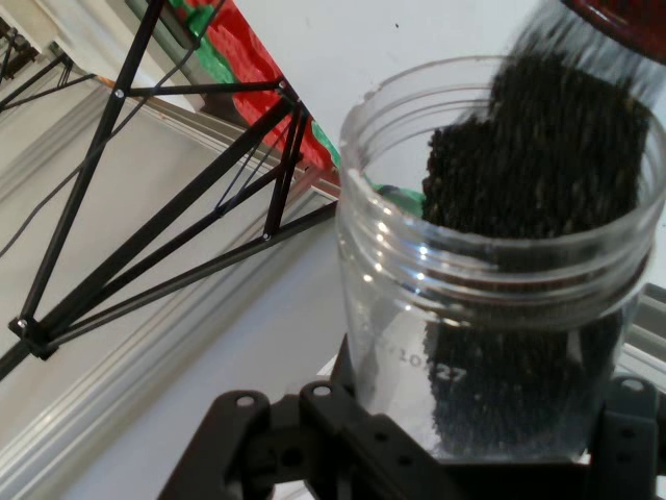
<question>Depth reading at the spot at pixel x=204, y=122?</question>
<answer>Approximately 1520 mm.</answer>
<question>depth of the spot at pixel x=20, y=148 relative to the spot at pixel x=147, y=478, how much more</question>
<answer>Estimated 1895 mm.</answer>
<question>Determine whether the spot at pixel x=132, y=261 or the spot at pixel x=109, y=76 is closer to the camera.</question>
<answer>the spot at pixel x=132, y=261</answer>
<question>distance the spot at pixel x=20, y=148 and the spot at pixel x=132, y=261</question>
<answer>About 2006 mm.</answer>
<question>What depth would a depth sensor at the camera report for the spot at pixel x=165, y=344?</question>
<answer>It's roughly 988 mm from the lens.</answer>
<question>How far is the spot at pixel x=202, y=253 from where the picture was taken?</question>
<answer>I'd say 1106 mm.</answer>
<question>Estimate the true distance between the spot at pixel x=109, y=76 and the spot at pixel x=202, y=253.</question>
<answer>Around 1011 mm.</answer>
